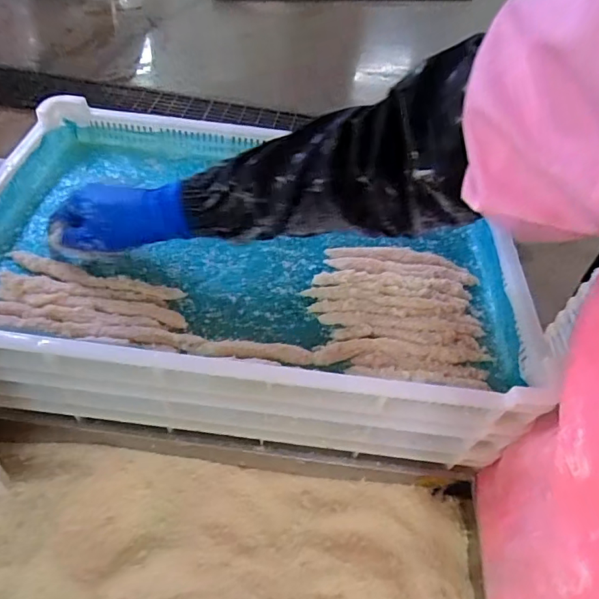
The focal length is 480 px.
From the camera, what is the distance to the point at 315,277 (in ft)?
1.71

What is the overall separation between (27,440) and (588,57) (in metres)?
0.61

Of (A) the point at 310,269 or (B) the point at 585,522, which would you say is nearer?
(B) the point at 585,522

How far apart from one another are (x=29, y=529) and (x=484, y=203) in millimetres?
515

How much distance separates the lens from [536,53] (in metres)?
0.26

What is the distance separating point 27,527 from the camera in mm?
466

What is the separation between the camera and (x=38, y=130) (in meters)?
0.60

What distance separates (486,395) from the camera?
403mm

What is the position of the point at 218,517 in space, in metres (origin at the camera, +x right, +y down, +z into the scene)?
(-0.089, 0.235, 0.508)

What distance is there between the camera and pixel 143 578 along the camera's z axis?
1.524ft

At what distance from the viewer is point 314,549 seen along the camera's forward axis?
19.38 inches

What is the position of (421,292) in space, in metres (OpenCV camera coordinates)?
(0.127, -0.007, 0.512)

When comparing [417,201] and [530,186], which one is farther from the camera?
[417,201]

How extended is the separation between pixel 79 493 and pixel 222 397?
207 mm

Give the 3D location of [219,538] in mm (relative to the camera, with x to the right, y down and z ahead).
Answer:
(-86, 253, 497)

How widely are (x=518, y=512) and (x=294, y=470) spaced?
0.809 feet

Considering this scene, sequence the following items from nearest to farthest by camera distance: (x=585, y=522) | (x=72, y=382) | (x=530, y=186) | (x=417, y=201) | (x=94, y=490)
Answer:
(x=585, y=522) < (x=530, y=186) < (x=417, y=201) < (x=72, y=382) < (x=94, y=490)

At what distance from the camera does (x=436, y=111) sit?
34.5 cm

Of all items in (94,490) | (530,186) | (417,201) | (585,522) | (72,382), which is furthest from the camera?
(94,490)

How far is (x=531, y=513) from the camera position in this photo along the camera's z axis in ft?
1.09

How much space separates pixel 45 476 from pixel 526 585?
0.46 meters

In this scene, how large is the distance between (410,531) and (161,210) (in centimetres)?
40.7

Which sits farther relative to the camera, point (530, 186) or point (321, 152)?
point (321, 152)
